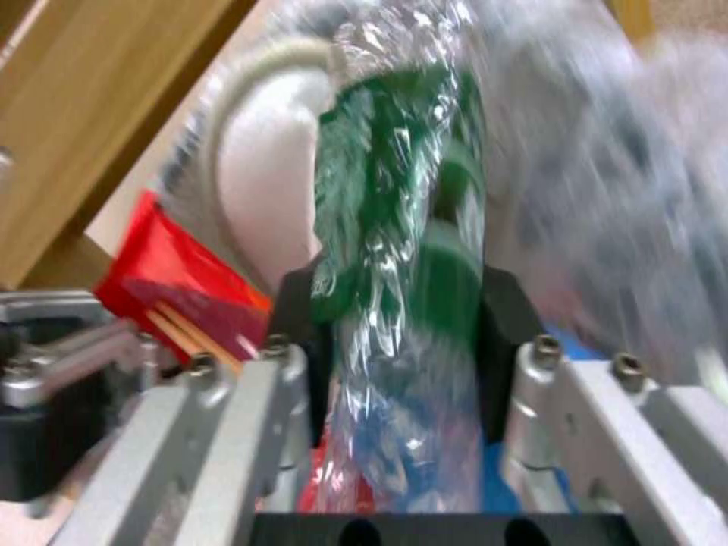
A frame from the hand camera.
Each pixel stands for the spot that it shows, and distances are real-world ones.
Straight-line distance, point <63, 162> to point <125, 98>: 3.0 in.
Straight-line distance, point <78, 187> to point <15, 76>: 3.0 in.
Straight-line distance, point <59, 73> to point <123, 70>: 2.0 in.
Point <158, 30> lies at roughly 12.2 in from the camera.
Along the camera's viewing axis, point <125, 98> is 12.7 in out.
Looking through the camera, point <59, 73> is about 12.1 in away.
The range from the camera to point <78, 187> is 13.4 in.
